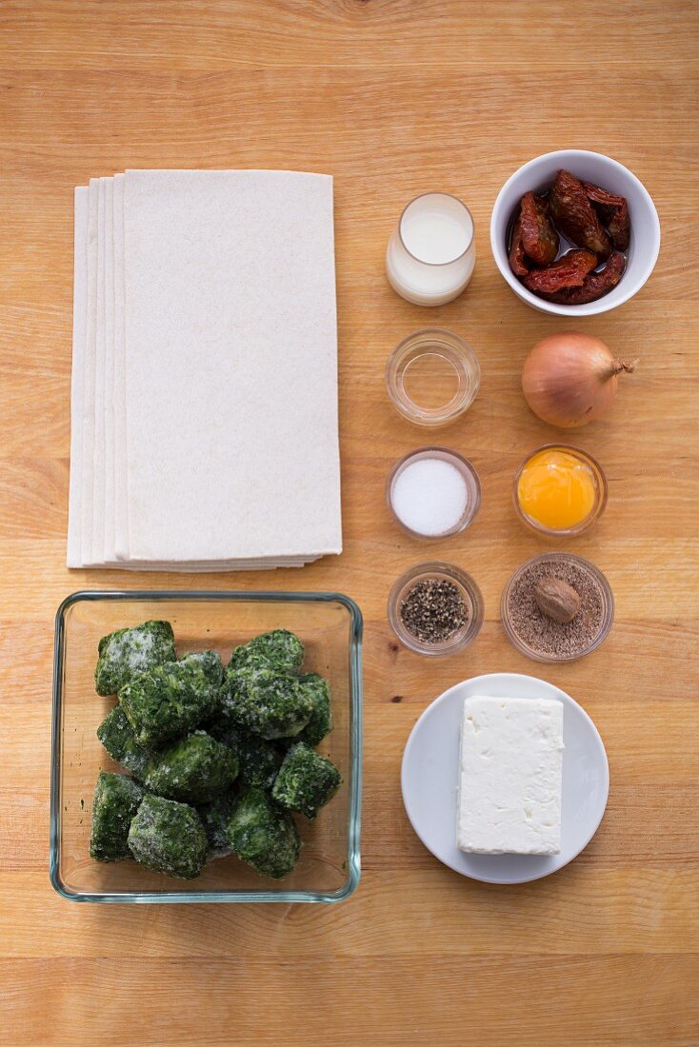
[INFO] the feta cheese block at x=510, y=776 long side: 11 cm
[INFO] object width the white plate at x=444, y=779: 15 cm
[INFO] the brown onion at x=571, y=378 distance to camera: 88 cm
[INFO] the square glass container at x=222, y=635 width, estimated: 26 cm
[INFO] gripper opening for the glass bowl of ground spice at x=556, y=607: 8 cm
